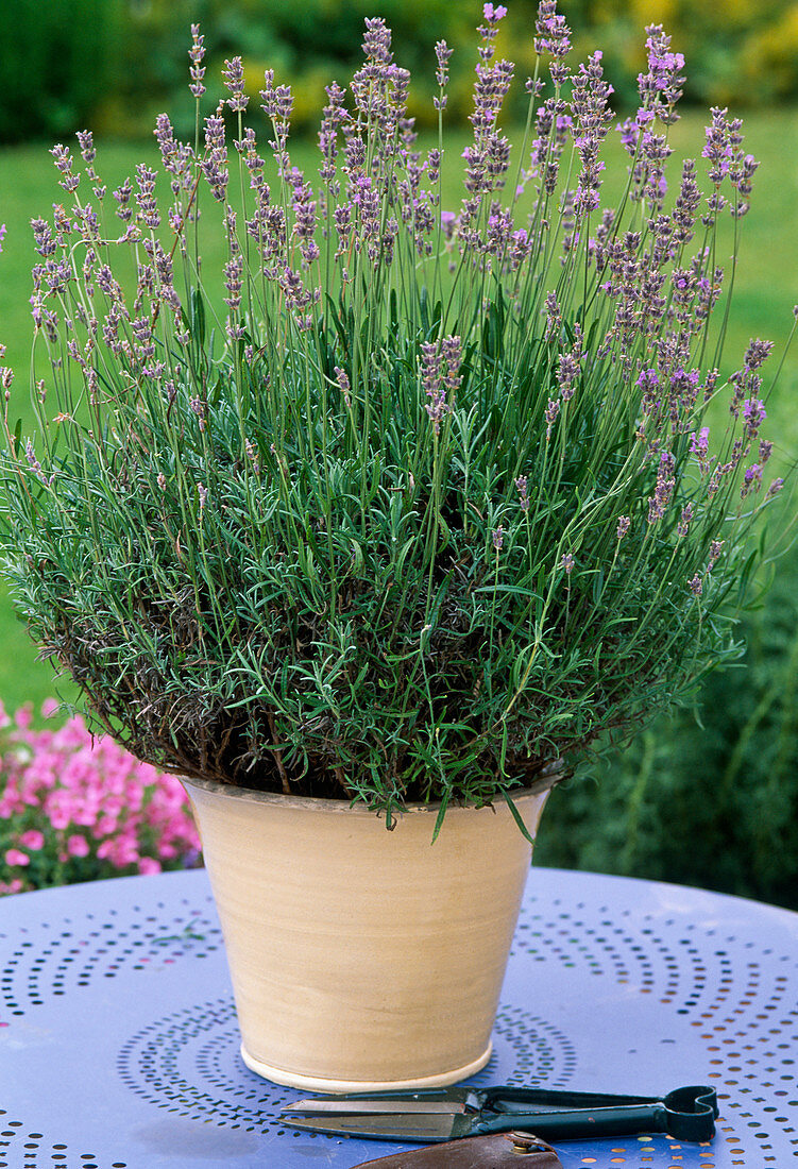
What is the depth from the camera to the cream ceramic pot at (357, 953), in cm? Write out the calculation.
Edges: (203, 860), (530, 860)
True size across the view ≈ 22.4 cm
Size in pixels = 530 − 203 = 327 px
Focal length ≈ 3050 px
Distance = focal length × true size / size in pixels = 3050 × 22.4 / 327 = 208.9 cm
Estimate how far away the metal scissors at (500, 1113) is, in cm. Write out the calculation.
Edges: (279, 1118), (717, 1113)
True size across the view ≈ 29.2 cm
Size in pixels = √((717 − 279)² + (1118 − 1113)²) = 438 px
Distance = focal length × true size / size in pixels = 3050 × 29.2 / 438 = 203.3 cm
